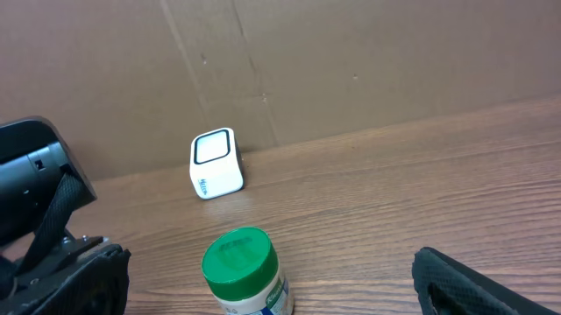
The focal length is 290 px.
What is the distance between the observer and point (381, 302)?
0.865 ft

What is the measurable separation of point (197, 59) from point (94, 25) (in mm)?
236

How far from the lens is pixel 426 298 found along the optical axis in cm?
8.7

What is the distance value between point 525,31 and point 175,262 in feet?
2.226

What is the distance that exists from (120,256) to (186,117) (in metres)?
0.616

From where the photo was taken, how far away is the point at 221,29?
562 mm

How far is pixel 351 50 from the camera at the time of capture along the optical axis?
0.541m

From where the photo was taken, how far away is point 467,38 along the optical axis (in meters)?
0.500

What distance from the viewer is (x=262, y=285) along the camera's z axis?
23.0 centimetres

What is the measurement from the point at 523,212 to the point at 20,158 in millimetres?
450

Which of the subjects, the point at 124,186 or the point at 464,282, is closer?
the point at 464,282

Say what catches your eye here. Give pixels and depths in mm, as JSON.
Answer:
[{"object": "jar", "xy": [241, 263], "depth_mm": 242}]

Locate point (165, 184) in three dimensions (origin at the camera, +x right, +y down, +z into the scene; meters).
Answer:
(-0.259, 0.064, 0.652)

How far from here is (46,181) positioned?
0.175 m

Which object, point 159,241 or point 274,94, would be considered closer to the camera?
point 159,241

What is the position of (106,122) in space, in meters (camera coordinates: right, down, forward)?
(-0.437, -0.087, 0.719)

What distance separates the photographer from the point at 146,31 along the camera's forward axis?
23.22 inches
